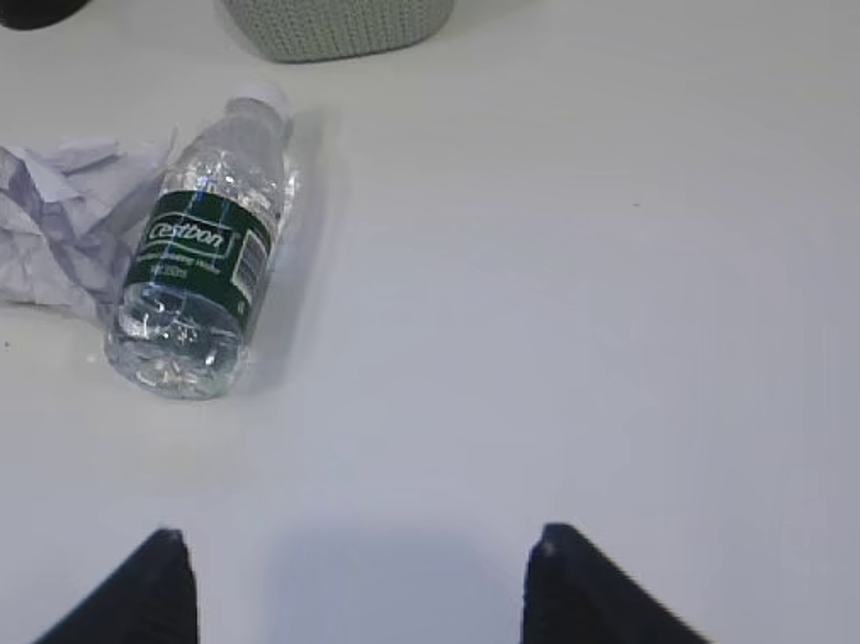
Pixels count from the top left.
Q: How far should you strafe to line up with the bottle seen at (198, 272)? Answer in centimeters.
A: 6.4 cm to the left
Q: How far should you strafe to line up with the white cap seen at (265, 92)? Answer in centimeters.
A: 3.9 cm to the left
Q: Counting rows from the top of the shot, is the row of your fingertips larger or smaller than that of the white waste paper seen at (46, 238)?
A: larger
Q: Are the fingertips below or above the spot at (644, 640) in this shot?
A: above
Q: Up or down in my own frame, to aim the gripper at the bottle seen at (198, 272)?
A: down
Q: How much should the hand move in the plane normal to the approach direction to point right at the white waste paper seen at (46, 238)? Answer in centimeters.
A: 13.5 cm to the left; 2.9 cm down
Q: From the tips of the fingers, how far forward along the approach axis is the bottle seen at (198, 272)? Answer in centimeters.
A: 25.6 cm
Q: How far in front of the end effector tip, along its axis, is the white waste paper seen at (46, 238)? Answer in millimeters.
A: 278 mm
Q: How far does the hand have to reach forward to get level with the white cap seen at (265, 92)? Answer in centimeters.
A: 36.6 cm
